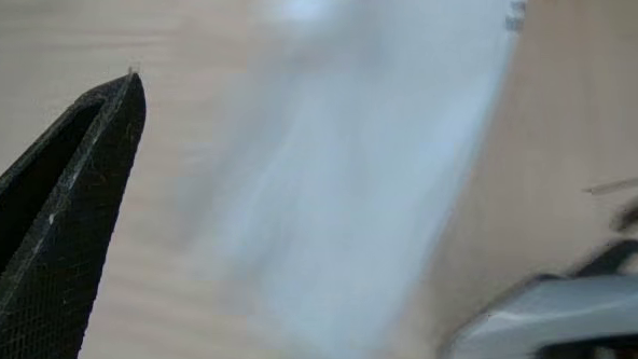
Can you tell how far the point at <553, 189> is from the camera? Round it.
116 centimetres
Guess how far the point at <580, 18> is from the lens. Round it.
138 centimetres
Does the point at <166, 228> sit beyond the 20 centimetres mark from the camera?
Yep
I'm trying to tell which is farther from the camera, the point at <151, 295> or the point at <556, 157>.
The point at <556, 157>
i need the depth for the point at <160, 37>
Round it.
35 centimetres
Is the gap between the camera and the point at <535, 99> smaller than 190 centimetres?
Yep
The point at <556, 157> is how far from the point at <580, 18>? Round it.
36 centimetres
